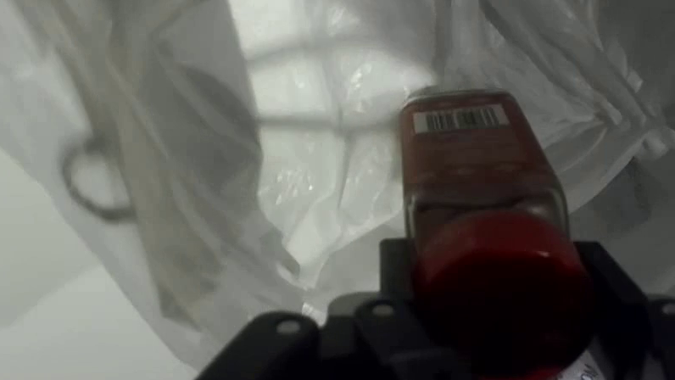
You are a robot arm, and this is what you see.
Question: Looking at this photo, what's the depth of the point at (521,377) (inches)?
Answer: About 6in.

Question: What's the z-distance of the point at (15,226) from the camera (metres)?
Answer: The camera is 0.30m from the point at (15,226).

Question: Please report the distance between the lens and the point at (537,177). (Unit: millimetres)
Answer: Depth: 157mm.

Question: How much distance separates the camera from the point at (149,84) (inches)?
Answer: It's about 9in away.

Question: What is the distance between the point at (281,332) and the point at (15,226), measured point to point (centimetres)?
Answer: Around 23cm.

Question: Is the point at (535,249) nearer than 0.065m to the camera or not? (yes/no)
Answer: no

